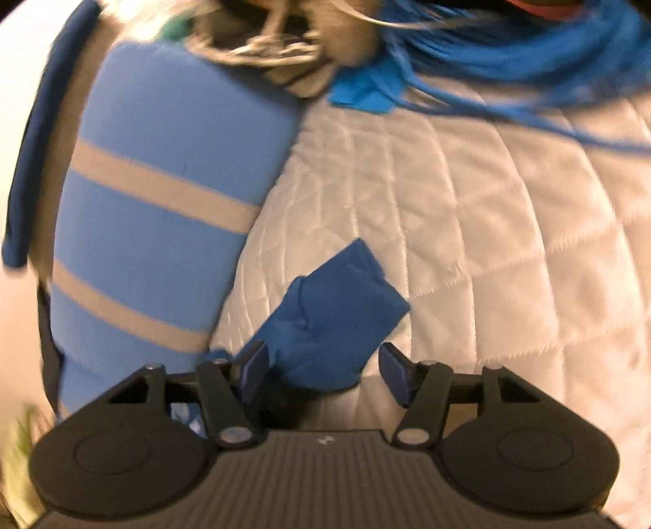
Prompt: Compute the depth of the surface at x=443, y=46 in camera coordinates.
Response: Somewhere near 19.6 cm.

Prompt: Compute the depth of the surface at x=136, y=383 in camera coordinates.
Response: Somewhere near 7.4 cm.

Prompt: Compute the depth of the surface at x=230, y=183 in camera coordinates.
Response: Somewhere near 36.9 cm.

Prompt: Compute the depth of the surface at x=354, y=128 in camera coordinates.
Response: Somewhere near 32.3 cm.

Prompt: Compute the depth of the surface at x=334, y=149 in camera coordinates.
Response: Somewhere near 34.0 cm.

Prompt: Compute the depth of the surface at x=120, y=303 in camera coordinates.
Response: Somewhere near 39.0 cm.

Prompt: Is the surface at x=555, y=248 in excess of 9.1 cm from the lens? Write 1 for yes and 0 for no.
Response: 1

